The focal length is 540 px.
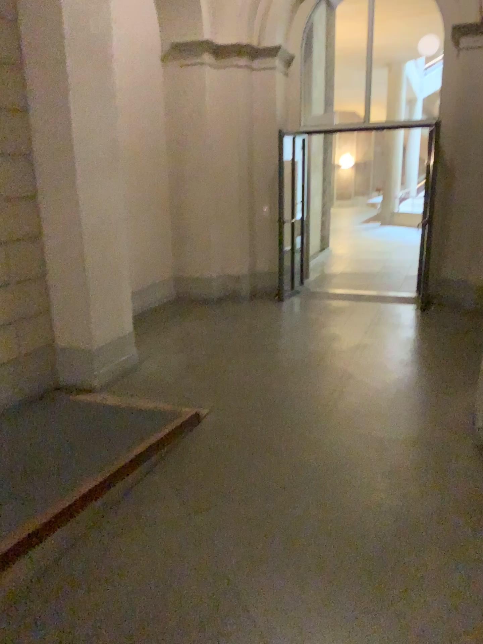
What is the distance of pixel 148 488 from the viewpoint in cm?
280

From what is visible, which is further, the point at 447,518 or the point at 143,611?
the point at 447,518

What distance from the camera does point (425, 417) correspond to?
3.56 m

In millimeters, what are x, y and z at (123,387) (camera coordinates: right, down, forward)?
(-924, 522, 4148)

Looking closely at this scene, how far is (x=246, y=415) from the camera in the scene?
11.9 ft

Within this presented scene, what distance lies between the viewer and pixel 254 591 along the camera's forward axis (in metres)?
2.09

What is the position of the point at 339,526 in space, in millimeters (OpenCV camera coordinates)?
(449, 951, 2475)

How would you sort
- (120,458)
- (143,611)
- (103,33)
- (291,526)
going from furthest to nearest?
(103,33) > (120,458) > (291,526) > (143,611)

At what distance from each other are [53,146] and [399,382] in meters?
3.09

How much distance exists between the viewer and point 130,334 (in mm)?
4578

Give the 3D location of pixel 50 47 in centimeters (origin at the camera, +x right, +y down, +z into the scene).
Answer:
(-128, -181, 357)

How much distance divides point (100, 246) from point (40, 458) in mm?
1673

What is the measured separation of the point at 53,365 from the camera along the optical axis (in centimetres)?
407

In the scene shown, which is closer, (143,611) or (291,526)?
(143,611)

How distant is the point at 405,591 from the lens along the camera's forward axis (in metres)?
2.08

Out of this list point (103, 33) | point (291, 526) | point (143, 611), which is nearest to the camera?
point (143, 611)

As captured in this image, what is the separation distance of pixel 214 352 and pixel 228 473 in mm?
2091

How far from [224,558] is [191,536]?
22cm

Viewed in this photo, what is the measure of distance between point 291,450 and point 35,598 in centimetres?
158

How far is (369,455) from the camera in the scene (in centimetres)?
309

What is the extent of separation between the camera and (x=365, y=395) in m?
3.95

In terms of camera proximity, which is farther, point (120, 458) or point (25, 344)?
point (25, 344)

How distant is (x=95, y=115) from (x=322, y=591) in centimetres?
331
